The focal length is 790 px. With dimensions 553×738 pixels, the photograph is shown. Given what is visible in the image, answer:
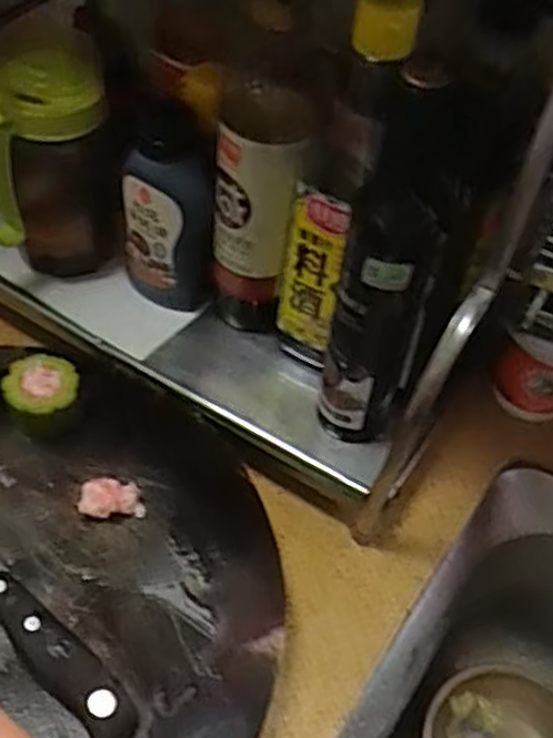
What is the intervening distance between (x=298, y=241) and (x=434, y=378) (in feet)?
0.470

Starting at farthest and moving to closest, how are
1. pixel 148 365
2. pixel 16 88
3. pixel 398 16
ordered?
pixel 148 365 → pixel 16 88 → pixel 398 16

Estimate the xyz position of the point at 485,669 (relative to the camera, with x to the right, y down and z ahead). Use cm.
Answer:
(16.9, 24.4, 63.9)

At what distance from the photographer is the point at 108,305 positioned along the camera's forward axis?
60.2 centimetres

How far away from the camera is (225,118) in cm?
49.9

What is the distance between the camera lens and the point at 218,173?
20.32 inches

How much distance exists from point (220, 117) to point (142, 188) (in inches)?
2.76

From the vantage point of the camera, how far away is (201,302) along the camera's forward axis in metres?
0.601

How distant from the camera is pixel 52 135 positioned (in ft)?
1.693

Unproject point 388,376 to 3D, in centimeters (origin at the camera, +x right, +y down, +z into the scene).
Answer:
(6.8, 0.5, 49.8)

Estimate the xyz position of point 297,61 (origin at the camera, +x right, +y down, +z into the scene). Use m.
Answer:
(0.011, -0.174, 0.472)

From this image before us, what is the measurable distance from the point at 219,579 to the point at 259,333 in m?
0.206

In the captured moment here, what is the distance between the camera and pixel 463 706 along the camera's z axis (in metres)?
0.624

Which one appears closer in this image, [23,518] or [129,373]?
[23,518]

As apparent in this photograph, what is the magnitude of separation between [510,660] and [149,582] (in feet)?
1.177

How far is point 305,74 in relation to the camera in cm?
48.5

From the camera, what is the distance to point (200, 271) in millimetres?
582

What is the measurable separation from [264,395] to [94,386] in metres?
0.120

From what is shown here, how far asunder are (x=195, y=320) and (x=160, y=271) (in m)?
0.048

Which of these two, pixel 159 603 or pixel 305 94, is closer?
pixel 159 603

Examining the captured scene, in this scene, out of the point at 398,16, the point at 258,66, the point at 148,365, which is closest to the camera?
the point at 398,16

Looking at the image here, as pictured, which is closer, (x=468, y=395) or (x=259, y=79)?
(x=259, y=79)

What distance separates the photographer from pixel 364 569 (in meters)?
0.512
